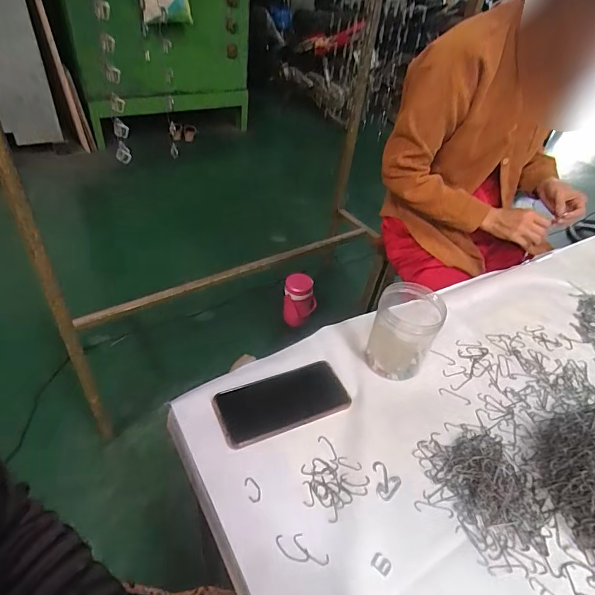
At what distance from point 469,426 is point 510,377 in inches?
4.97

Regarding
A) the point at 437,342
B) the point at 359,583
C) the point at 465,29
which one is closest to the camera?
the point at 359,583

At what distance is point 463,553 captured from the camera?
44.3cm

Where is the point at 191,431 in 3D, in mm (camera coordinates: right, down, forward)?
(-129, 163, 511)

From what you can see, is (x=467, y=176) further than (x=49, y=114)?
No

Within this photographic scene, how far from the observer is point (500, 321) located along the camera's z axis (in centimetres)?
72.0

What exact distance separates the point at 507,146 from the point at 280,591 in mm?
919

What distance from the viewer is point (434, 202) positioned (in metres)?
0.919

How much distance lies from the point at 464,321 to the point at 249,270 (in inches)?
35.56

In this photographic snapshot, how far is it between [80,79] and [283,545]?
236.7cm

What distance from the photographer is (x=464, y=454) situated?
51.8 cm

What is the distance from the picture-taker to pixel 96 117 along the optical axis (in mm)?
2272

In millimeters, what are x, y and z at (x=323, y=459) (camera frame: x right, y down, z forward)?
(31, 193, 503)

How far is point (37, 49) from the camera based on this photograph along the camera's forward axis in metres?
1.996

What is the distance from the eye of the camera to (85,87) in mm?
2094

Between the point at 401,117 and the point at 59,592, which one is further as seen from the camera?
the point at 401,117

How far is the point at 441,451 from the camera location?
52.5 cm

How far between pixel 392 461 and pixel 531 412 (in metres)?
0.228

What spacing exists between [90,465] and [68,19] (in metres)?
1.745

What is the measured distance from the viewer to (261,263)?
1.520 meters

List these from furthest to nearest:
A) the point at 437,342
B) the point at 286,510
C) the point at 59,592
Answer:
the point at 437,342, the point at 286,510, the point at 59,592

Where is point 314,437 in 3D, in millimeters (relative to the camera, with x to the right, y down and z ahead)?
(21, 175, 524)

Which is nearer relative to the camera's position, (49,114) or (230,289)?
(230,289)
